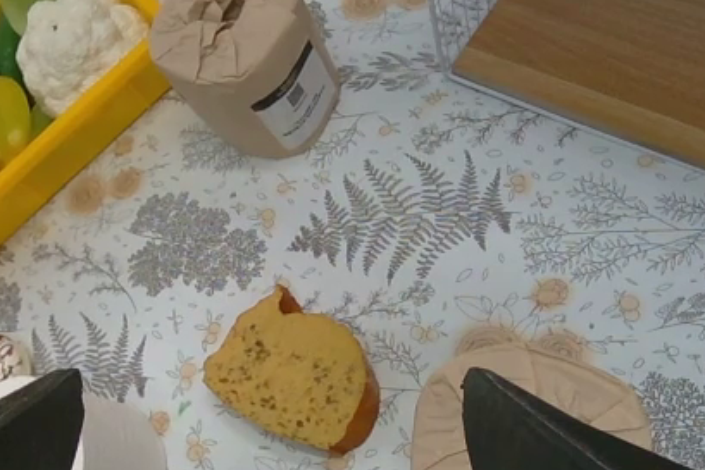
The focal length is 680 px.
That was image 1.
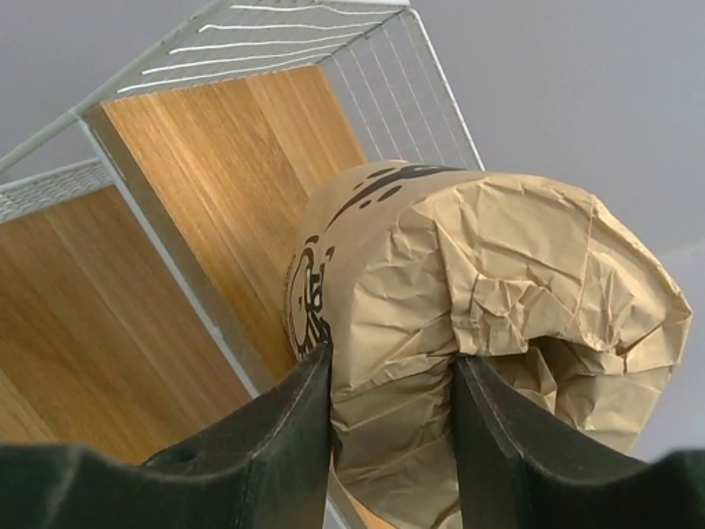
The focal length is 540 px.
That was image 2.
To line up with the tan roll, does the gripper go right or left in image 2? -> Right
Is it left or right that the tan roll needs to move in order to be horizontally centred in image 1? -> Right
